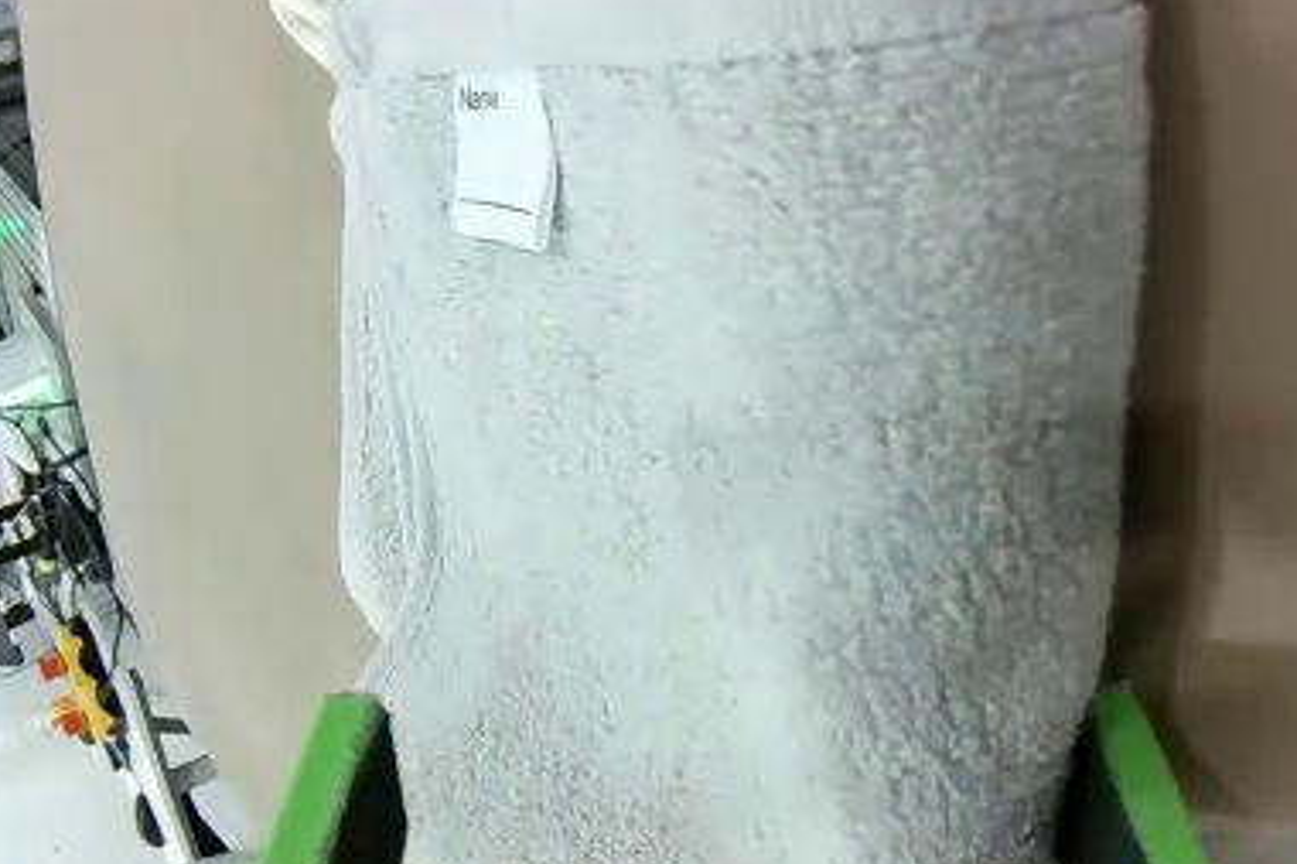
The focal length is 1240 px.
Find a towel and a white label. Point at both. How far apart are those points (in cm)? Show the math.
Towel: pixel (756, 828), depth ≈ 15.0 cm
White label: pixel (503, 141), depth ≈ 17.1 cm
Gap in the image plane ≈ 9.6 cm
Depth gap = 17.1 - 15.0 = 2.1 cm
Total distance = √(gap in the image plane² + depth gap²) = √(9.6² + 2.1²) = 9.8 cm
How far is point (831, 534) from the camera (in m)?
0.126
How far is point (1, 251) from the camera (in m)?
1.634
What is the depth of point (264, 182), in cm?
31.5
